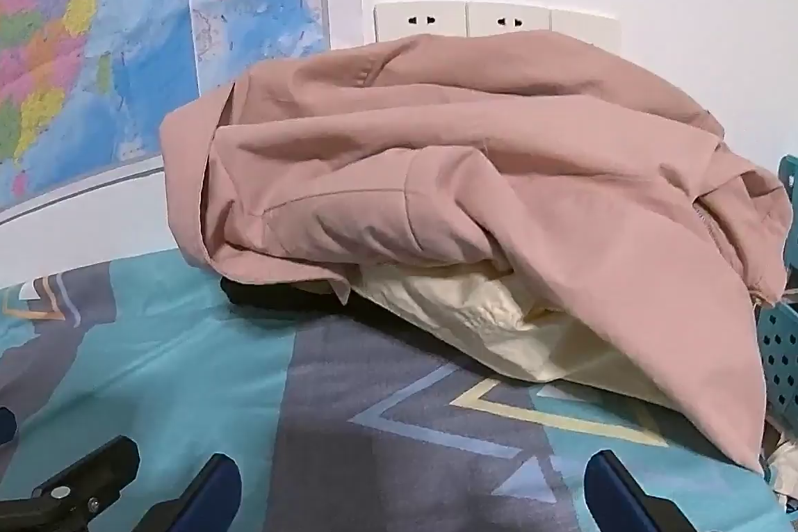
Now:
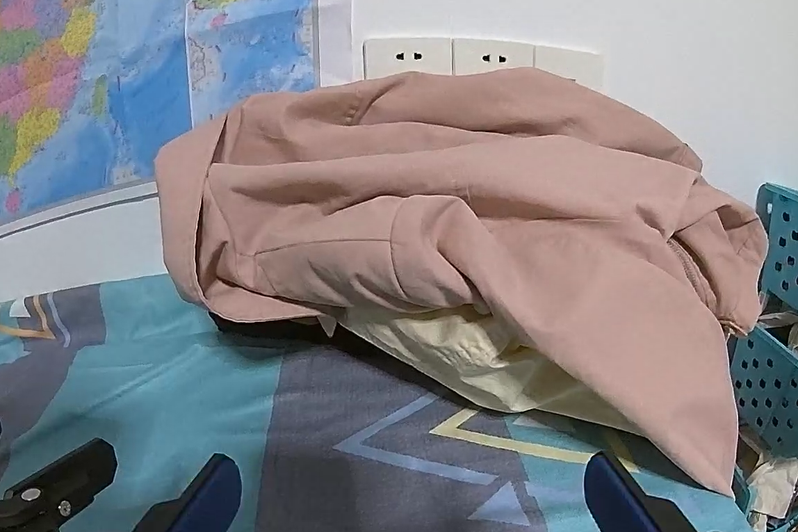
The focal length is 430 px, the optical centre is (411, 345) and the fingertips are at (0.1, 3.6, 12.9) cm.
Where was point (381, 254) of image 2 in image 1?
[394, 205]
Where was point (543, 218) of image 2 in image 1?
[564, 174]
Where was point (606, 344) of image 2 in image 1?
[634, 308]
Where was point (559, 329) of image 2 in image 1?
[584, 286]
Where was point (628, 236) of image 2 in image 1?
[653, 196]
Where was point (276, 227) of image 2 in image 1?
[285, 184]
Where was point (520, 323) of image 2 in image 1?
[543, 277]
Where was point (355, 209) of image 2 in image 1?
[367, 162]
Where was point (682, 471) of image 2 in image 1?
[712, 444]
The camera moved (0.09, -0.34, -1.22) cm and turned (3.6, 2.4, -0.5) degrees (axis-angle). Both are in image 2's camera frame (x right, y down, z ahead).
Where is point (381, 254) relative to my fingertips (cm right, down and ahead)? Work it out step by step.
In image 1: (394, 205)
Lens distortion: too large to triangulate
Depth: about 22.6 cm
Right of the camera = (x - centre x) * depth / focal length = (381 - 411) * 22.6 / 430 = -1.6 cm
Down from the camera = (y - centre y) * depth / focal length = (254 - 345) * 22.6 / 430 = -4.8 cm
From the fingertips = (right, down, depth) - fingertips = (-1.6, -4.8, 22.6) - (0.1, 3.6, 12.9) = (-1.7, -8.4, 9.7) cm
Would closing now pinch that exact spot? no
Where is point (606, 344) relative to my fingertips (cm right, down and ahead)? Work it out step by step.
In image 1: (634, 308)
Lens distortion: too large to triangulate
Depth: about 20.9 cm
Right of the camera: about 10.2 cm
Down from the camera: about -0.1 cm
From the fingertips = (right, down, depth) - fingertips = (10.2, -0.1, 20.9) - (0.1, 3.6, 12.9) = (10.1, -3.7, 8.0) cm
Would closing now pinch that exact spot? no
